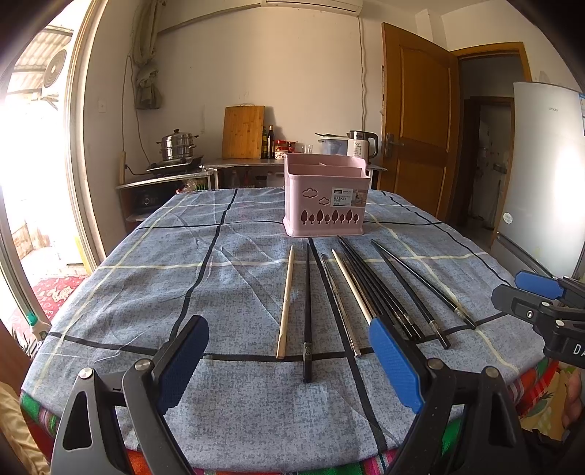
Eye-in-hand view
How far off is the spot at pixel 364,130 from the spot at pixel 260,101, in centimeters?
88
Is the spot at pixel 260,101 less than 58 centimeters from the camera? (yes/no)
No.
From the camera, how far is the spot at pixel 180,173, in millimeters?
1224
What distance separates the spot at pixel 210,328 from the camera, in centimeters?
20
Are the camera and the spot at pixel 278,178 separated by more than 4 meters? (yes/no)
No.
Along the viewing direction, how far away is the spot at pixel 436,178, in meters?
1.49
